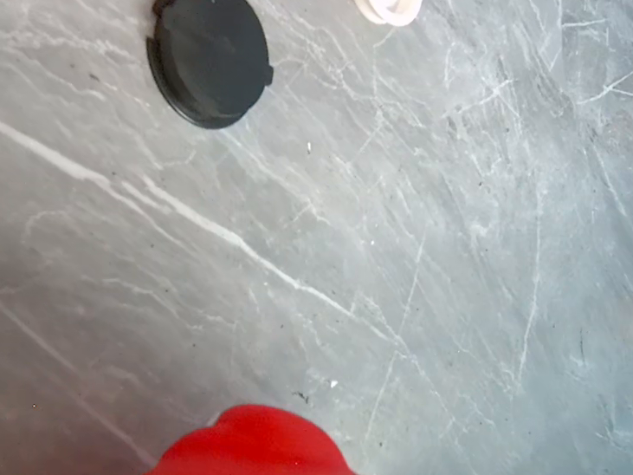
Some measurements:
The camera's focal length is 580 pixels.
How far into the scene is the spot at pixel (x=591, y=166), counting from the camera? 0.349 metres.
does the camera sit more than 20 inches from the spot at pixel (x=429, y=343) No.
